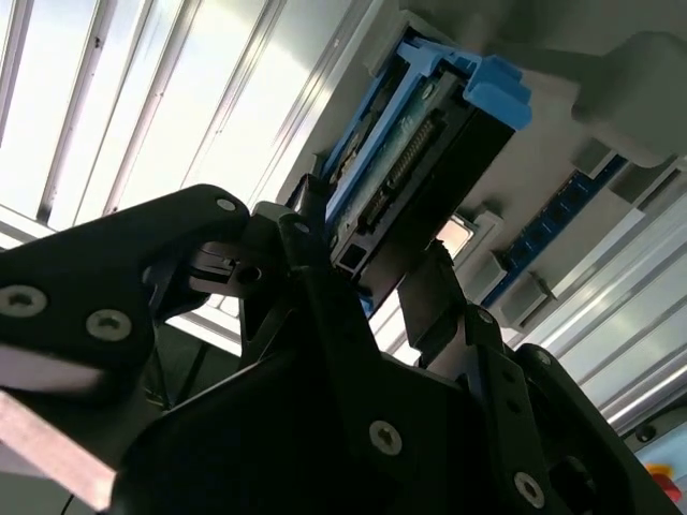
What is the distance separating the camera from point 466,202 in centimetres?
27.9

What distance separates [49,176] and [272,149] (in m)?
0.156

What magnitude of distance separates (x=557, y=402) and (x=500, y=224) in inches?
7.45

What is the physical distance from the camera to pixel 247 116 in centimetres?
26.5

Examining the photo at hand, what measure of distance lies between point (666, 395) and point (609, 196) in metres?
0.221

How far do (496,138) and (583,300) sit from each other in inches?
10.57

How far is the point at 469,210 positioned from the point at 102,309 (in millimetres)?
252

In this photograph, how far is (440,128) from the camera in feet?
0.370

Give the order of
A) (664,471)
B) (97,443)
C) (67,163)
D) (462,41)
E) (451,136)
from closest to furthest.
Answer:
1. (97,443)
2. (451,136)
3. (462,41)
4. (67,163)
5. (664,471)

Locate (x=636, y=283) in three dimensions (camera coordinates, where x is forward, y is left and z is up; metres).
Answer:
(0.319, -0.223, -0.021)

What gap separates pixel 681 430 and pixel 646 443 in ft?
0.093

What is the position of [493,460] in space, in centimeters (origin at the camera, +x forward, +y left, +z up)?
(7.0, -2.5, -3.4)

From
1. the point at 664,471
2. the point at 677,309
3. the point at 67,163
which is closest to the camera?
the point at 67,163

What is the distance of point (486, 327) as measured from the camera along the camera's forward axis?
11.5cm

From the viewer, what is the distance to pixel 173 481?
0.054 meters

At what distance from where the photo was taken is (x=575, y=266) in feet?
0.998

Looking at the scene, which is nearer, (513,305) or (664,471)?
(513,305)

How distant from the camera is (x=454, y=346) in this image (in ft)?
0.366

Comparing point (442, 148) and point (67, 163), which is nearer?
point (442, 148)

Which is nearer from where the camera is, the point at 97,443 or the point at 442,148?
the point at 97,443

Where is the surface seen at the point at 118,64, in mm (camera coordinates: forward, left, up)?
(252, 133, 114)

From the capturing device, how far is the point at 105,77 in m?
0.256

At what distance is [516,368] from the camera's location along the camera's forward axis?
9.7 centimetres
